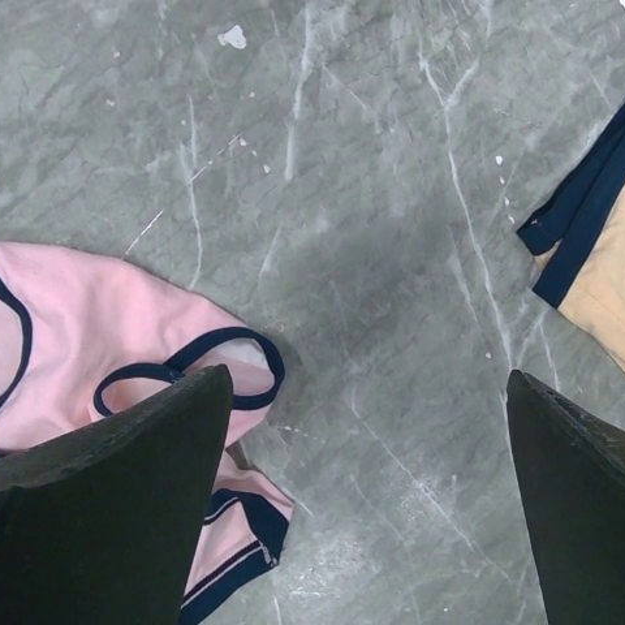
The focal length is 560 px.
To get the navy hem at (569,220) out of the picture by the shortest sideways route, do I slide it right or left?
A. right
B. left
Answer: A
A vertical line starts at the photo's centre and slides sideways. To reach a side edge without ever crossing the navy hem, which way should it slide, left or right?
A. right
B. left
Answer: B
